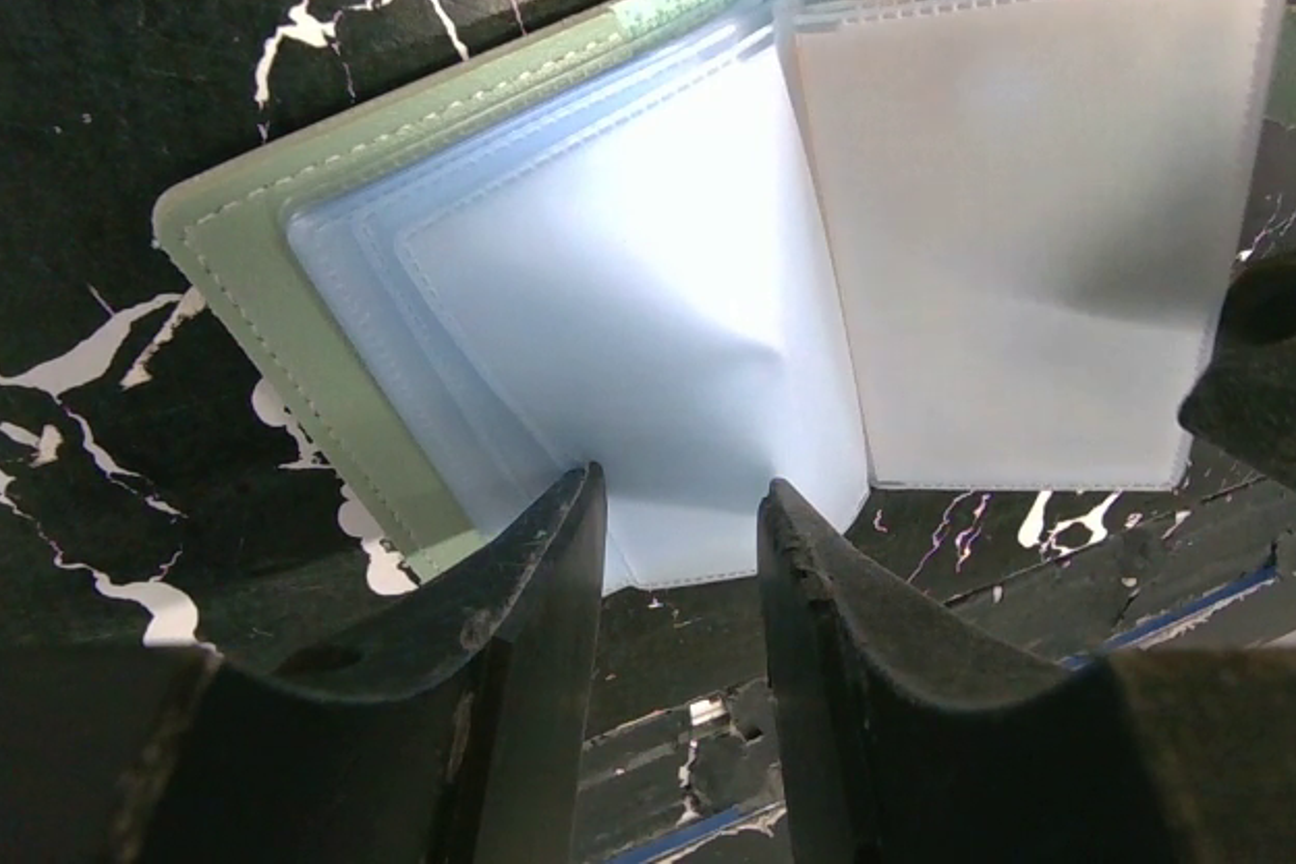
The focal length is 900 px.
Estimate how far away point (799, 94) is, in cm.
12.1
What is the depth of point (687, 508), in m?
0.15
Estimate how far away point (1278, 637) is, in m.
0.40
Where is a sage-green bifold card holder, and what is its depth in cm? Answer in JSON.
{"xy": [799, 226], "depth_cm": 13.1}
